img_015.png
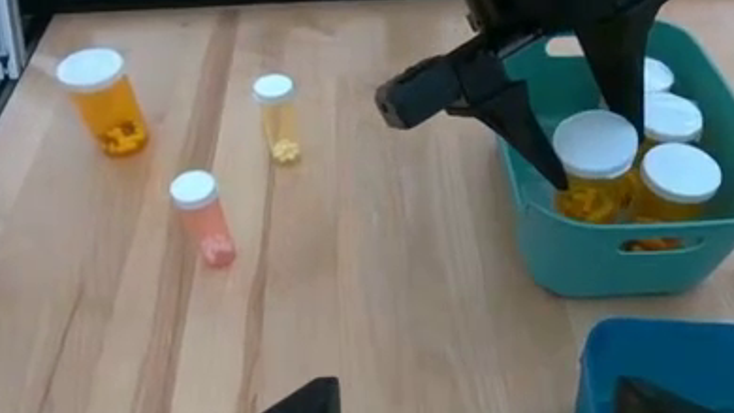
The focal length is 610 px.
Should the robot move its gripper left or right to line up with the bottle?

left

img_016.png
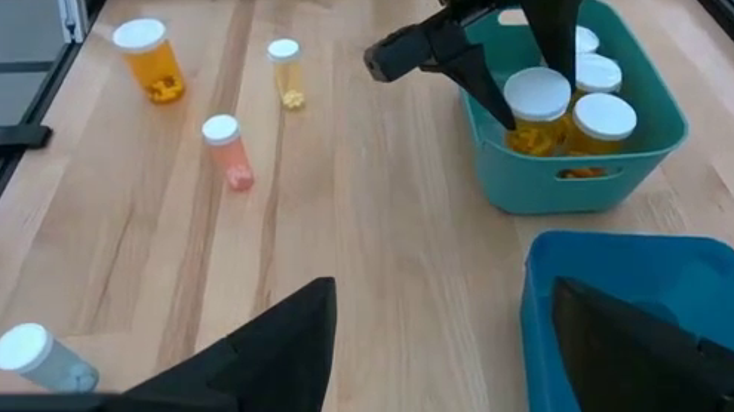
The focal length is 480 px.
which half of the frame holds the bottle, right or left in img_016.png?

left

